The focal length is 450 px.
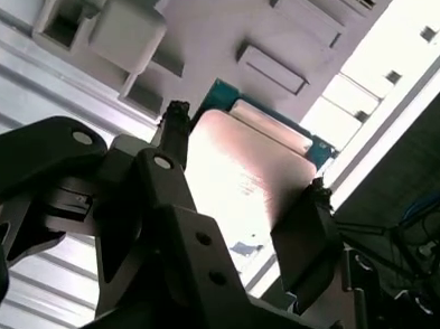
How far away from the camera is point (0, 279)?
2.49 inches

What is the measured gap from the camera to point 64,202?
0.100 meters

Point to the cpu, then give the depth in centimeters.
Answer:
(243, 171), 14.2 centimeters

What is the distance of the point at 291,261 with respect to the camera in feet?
0.455

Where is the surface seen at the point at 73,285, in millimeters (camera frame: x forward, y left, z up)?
(457, 155, -128)

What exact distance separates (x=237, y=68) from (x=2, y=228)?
292 mm

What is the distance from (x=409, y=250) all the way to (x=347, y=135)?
3.265ft

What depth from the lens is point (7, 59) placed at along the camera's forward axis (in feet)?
1.161

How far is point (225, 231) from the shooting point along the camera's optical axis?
0.501 feet

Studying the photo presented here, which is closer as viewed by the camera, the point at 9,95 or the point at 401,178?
the point at 9,95

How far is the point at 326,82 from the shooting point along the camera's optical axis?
366mm

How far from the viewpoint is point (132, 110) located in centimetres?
37.7

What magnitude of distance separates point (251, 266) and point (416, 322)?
14.10 inches

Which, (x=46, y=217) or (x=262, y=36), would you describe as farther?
(x=262, y=36)

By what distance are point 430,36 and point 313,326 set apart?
1.107ft

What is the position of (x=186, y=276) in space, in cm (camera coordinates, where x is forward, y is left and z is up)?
(7.5, 0.6, -1.9)

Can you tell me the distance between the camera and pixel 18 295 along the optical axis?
462 mm
